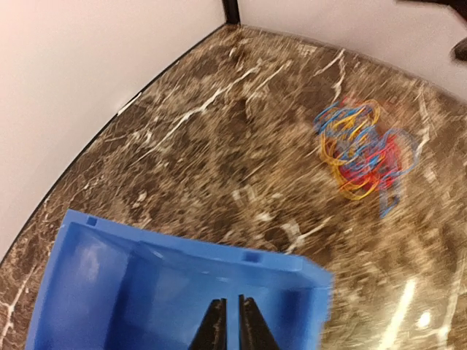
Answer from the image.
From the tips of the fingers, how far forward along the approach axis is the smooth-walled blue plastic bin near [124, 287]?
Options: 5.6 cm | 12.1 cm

12.1 cm

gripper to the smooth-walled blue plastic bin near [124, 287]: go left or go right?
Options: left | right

left

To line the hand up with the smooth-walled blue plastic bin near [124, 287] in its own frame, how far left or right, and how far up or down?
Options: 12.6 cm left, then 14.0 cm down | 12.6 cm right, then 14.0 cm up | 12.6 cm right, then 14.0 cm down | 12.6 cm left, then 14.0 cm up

12.6 cm left, then 14.0 cm down

